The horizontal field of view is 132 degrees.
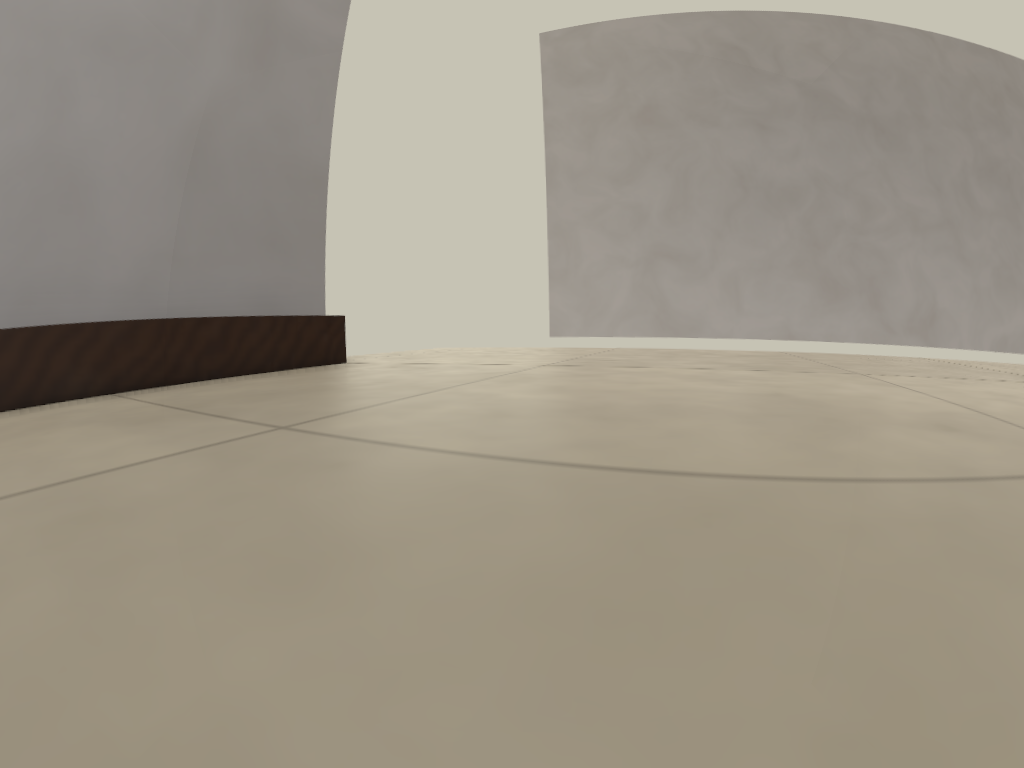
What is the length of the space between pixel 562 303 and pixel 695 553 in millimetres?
3354

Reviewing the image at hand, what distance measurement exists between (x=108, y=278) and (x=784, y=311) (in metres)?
3.396

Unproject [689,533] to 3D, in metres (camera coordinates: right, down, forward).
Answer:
(0.044, 0.037, 0.101)

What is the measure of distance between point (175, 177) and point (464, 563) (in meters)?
0.774

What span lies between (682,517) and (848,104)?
3937 mm

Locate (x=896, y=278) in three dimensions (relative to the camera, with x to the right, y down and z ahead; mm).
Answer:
(2782, -763, 2291)

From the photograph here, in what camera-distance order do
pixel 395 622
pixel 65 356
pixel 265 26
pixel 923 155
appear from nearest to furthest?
pixel 395 622, pixel 65 356, pixel 265 26, pixel 923 155

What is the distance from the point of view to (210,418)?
254 millimetres

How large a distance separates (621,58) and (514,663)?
4012mm

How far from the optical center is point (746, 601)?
0.226ft

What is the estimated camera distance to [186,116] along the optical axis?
1.647 feet

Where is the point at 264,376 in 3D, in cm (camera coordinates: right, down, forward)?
(-35.1, -1.1, 56.2)

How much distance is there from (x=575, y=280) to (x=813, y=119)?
233.6cm

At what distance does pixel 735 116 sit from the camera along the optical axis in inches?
102.98

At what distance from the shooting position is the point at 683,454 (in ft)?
0.558

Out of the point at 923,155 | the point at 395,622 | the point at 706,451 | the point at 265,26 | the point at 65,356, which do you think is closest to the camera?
the point at 395,622

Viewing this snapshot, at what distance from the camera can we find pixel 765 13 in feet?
7.564

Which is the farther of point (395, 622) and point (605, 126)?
point (605, 126)

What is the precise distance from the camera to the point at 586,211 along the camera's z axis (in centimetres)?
319.1

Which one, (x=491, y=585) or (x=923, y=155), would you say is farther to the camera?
(x=923, y=155)

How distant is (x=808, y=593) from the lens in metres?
0.067

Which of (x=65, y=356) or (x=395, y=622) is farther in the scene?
(x=65, y=356)

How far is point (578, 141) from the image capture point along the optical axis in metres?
3.133
